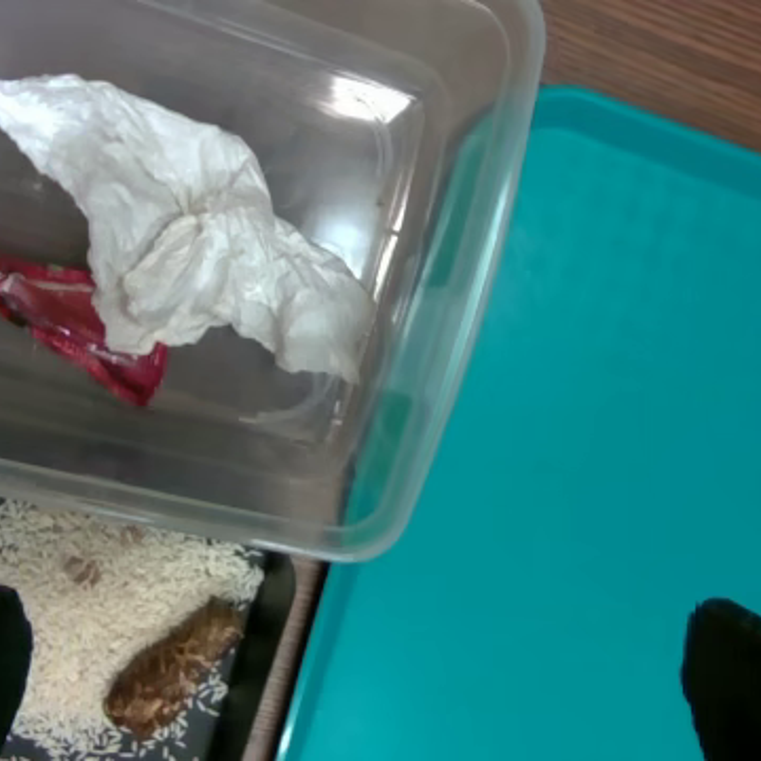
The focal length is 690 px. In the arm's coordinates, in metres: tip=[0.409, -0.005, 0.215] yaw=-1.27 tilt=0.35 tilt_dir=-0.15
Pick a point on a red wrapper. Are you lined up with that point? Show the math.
Red wrapper: at (41, 294)
Where the gripper would land: (280, 388)
Gap right in the image ≈ -0.090 m
Gap up in the image ≈ 0.041 m
Image right, in the arm's axes = (cos(yaw), sin(yaw)) = (cos(-1.27), sin(-1.27)) = (0.296, -0.955)
Image up, in the arm's axes = (-sin(yaw), cos(yaw)) = (0.955, 0.296)
Move = gap right * image right + gap up * image up = -0.090 * (0.296, -0.955) + 0.041 * (0.955, 0.296) = (0.013, 0.098) m
Target = tip + move = (0.409, -0.005) + (0.013, 0.098) = (0.422, 0.093) m
Length of the move = sqrt(0.013^2 + 0.098^2) = 0.099 m
Lined up (within 0.02 m)? 0.099 >= 0.02, so no
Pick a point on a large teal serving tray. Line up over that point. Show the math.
Large teal serving tray: at (749, 328)
Where the gripper would land: (280, 388)
Gap right in the image ≈ 0.233 m
Gap up in the image ≈ 0.027 m
Image right, in the arm's axes = (cos(yaw), sin(yaw)) = (cos(-1.27), sin(-1.27)) = (0.296, -0.955)
Image up, in the arm's axes = (-sin(yaw), cos(yaw)) = (0.955, 0.296)
Move = gap right * image right + gap up * image up = 0.233 * (0.296, -0.955) + 0.027 * (0.955, 0.296) = (0.095, -0.215) m
Target = tip + move = (0.409, -0.005) + (0.095, -0.215) = (0.504, -0.220) m
Length of the move = sqrt(0.095^2 + (-0.215)^2) = 0.235 m
Lined up before moving (within 0.02 m)? 0.235 >= 0.02, so no
